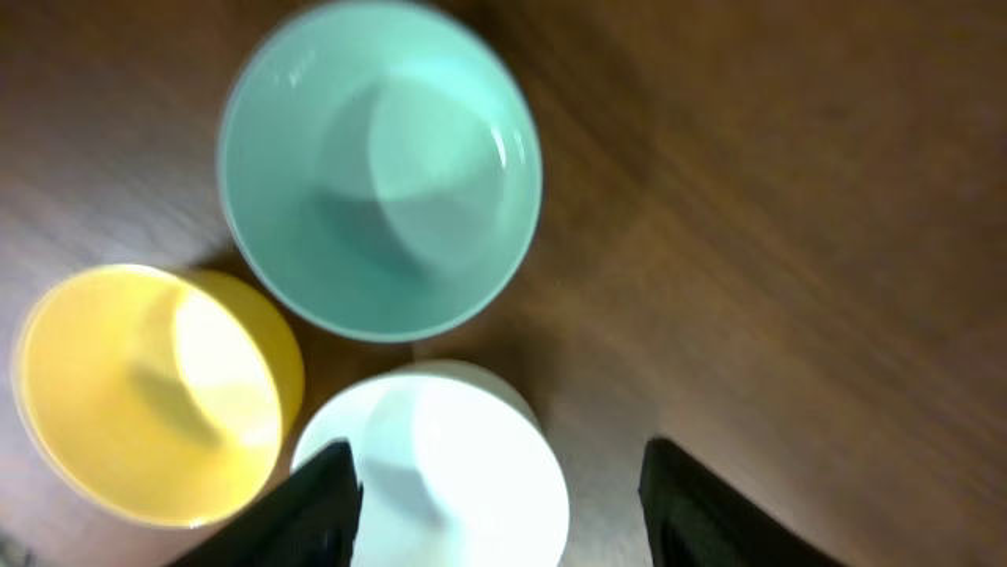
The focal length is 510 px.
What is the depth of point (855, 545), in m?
0.249
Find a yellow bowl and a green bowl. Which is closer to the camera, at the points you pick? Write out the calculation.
Yellow bowl: pixel (159, 388), depth ≈ 26.3 cm
Green bowl: pixel (379, 156), depth ≈ 22.6 cm
Compare the depths: 22.6 < 26.3
Closer: green bowl
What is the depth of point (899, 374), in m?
0.228
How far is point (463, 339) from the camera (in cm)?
24.4
